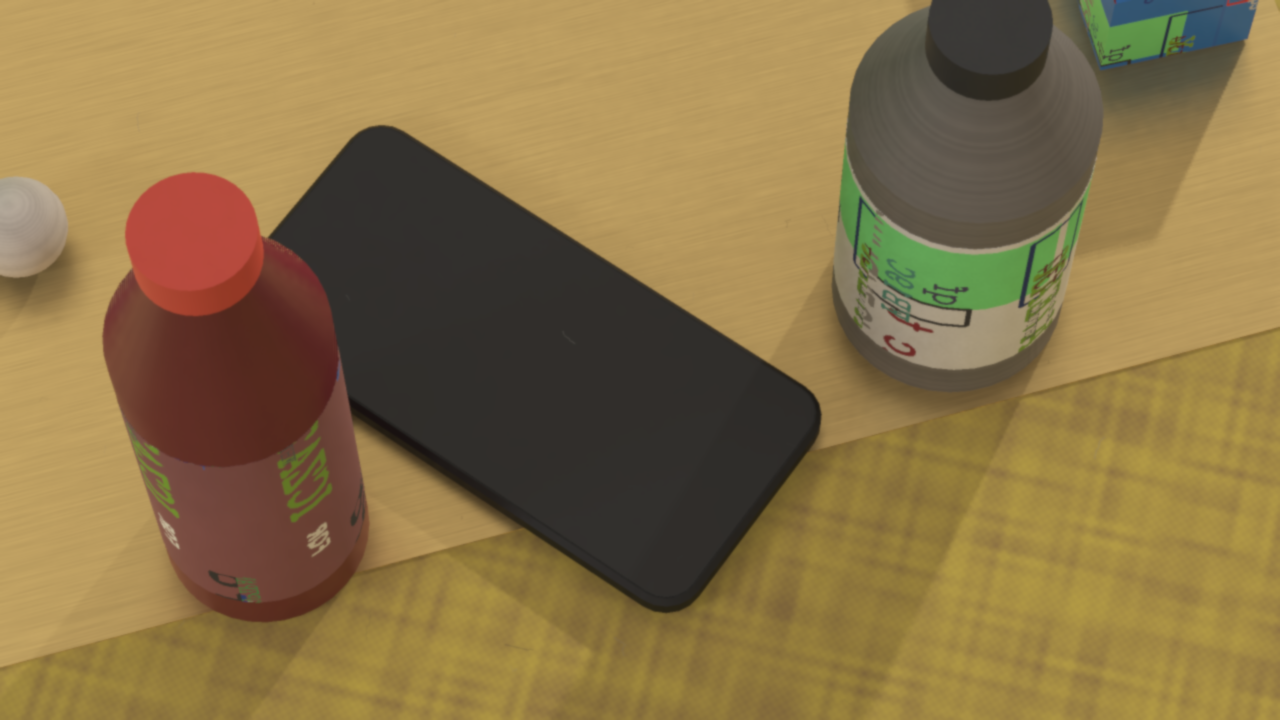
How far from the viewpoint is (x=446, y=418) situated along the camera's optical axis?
98.9 cm

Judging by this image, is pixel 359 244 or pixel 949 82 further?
pixel 359 244

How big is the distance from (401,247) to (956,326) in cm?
15.8

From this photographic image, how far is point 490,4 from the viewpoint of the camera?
41.43 inches

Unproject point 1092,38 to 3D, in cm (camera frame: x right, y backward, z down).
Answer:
(12.9, -104.2, -9.2)

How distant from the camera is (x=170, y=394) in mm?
855

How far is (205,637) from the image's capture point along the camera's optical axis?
972 millimetres

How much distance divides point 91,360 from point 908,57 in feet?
0.82

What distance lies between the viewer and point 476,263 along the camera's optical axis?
3.308 ft

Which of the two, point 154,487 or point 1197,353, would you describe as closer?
point 154,487

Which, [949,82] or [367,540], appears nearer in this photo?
[949,82]

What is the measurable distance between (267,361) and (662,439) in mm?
164

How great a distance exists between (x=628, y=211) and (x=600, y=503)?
9.3 cm

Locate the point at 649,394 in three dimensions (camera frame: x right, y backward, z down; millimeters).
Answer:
(3, -991, 9)

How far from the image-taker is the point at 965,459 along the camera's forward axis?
3.256 ft

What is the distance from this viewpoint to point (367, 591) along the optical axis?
0.98 metres

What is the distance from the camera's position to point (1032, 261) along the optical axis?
93.6cm
